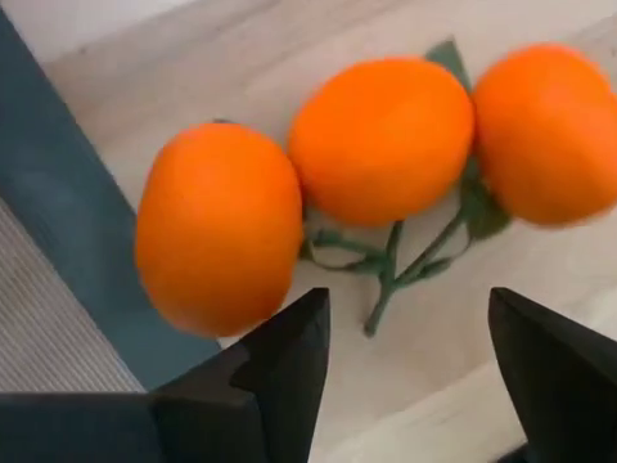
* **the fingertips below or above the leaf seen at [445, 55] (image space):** below
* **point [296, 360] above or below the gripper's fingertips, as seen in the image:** below
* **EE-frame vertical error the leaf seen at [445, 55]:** 0.063 m up
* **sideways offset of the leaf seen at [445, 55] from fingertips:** 0.013 m right
